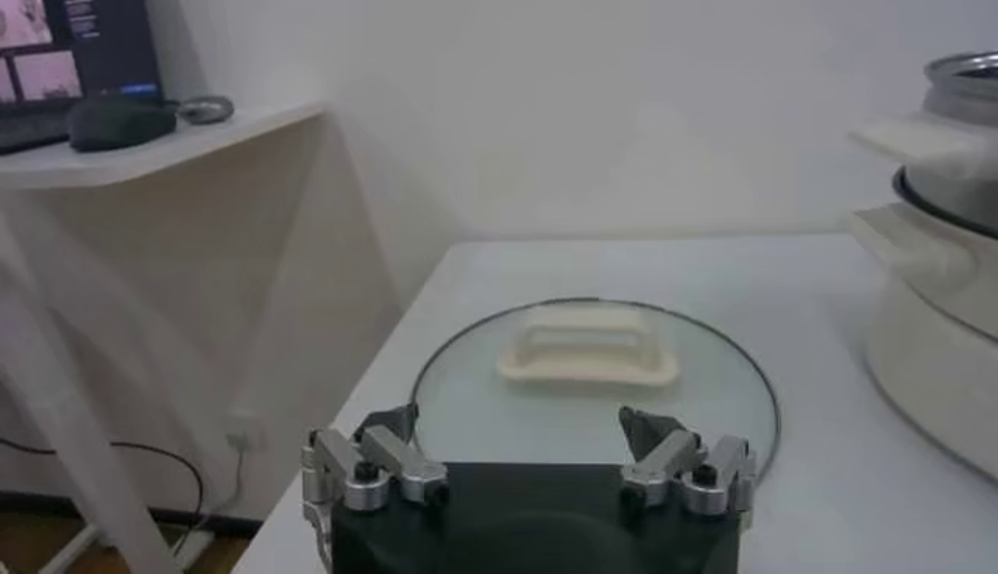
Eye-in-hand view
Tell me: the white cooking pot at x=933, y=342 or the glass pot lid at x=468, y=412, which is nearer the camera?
white cooking pot
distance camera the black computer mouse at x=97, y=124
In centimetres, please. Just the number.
47
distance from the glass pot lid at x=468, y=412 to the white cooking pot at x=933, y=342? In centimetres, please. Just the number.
32
